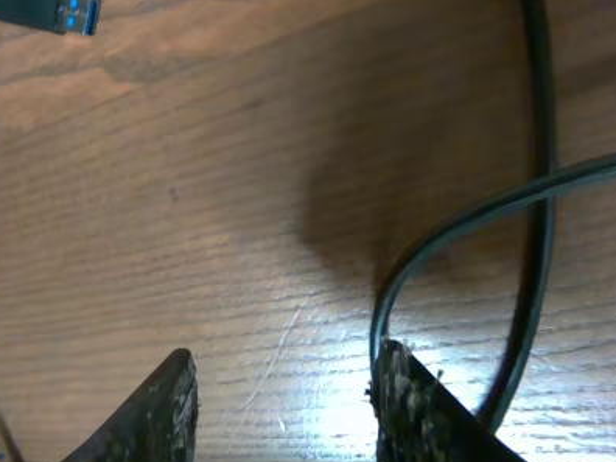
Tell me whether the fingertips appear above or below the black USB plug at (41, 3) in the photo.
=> In the photo, the fingertips are below the black USB plug at (41, 3).
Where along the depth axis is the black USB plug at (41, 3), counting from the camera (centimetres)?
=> It's about 16.7 centimeters away.
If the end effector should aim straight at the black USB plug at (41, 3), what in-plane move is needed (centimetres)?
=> Correction is 7.8 centimeters to the left and 6.5 centimeters up.
